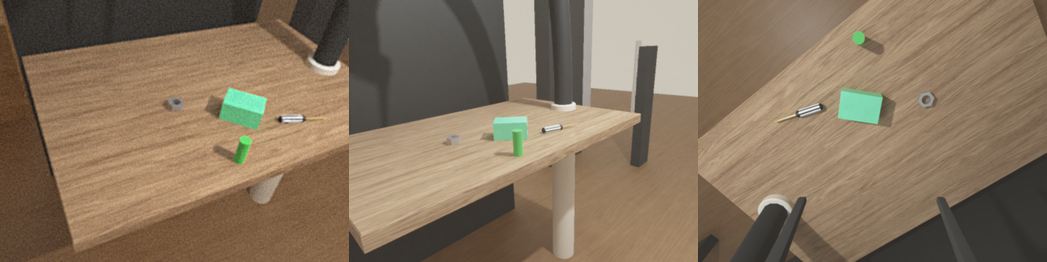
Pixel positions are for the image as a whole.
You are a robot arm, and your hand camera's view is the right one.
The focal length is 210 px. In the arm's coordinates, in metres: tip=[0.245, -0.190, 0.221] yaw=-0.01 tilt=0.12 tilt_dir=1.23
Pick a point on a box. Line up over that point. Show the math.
Box: at (860, 106)
Spot straight below the gripper: (866, 106)
Offset right in the picture ≈ -0.012 m
Offset up in the picture ≈ 0.001 m
Picture right, in the arm's axes = (cos(yaw), sin(yaw)) = (cos(-0.01), sin(-0.01)) = (1.000, -0.010)
Picture up, in the arm's axes = (-sin(yaw), cos(yaw)) = (0.010, 1.000)
Move = offset right × picture right + offset up × picture up = -0.012 × (1.000, -0.010) + 0.001 × (0.010, 1.000) = (-0.012, 0.001) m
Goal = tip + move = (0.245, -0.190) + (-0.012, 0.001) = (0.233, -0.189) m
Distance to move = √((-0.012)² + 0.001²) = 0.012 m
Already lined up (within 0.02 m)? 0.012 < 0.02, so yes
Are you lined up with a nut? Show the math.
Nut: at (929, 100)
Spot straight below the gripper: (866, 106)
Offset right in the picture ≈ 0.144 m
Offset up in the picture ≈ 0.004 m
Picture right, in the arm's axes = (cos(yaw), sin(yaw)) = (cos(-0.01), sin(-0.01)) = (1.000, -0.010)
Picture up, in the arm's axes = (-sin(yaw), cos(yaw)) = (0.010, 1.000)
Move = offset right × picture right + offset up × picture up = 0.144 × (1.000, -0.010) + 0.004 × (0.010, 1.000) = (0.144, 0.003) m
Goal = tip + move = (0.245, -0.190) + (0.144, 0.003) = (0.389, -0.187) m
Distance to move = √(0.144² + 0.003²) = 0.144 m
Lined up (within 0.02 m)? 0.144 ≥ 0.02, so no
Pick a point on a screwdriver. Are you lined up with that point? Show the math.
Screwdriver: at (804, 112)
Spot straight below the gripper: (866, 106)
Offset right in the picture ≈ -0.137 m
Offset up in the picture ≈ -0.019 m
Picture right, in the arm's axes = (cos(yaw), sin(yaw)) = (cos(-0.01), sin(-0.01)) = (1.000, -0.010)
Picture up, in the arm's axes = (-sin(yaw), cos(yaw)) = (0.010, 1.000)
Move = offset right × picture right + offset up × picture up = -0.137 × (1.000, -0.010) + (-0.019) × (0.010, 1.000) = (-0.137, -0.018) m
Goal = tip + move = (0.245, -0.190) + (-0.137, -0.018) = (0.108, -0.208) m
Distance to move = √((-0.137)² + (-0.018)²) = 0.138 m
Lined up (within 0.02 m)? 0.138 ≥ 0.02, so no
